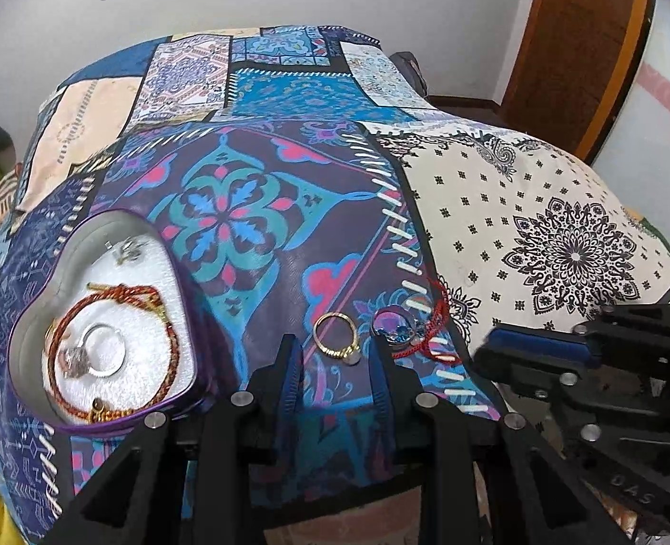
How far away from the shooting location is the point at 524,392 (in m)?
0.094

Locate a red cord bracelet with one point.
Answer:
(164,341)

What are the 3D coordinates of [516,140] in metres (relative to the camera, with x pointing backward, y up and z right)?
(-0.244, 0.140, 0.192)

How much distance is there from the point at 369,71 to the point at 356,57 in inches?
2.12

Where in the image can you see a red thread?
(435, 326)

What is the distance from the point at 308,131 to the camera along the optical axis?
191mm

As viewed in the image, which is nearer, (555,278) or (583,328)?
(583,328)

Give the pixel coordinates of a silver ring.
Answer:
[97,350]

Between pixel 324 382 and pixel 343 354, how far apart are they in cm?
1.5

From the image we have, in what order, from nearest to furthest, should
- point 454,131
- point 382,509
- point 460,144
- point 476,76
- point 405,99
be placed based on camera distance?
point 382,509
point 460,144
point 454,131
point 405,99
point 476,76

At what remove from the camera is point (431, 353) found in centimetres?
12.8

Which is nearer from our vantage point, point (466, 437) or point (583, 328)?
point (466, 437)

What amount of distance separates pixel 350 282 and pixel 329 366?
4.1 cm

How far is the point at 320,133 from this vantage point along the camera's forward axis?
0.626 feet

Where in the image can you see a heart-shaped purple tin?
(30, 317)

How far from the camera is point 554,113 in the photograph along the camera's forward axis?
1.187 meters

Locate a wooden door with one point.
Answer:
[573,50]

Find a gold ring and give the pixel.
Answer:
(335, 336)

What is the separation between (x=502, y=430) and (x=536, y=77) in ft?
6.839

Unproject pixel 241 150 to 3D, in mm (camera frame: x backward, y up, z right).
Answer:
(-165, 76, -58)

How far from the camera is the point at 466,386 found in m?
0.116

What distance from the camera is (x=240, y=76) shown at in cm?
39.8

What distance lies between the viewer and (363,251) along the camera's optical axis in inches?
5.72
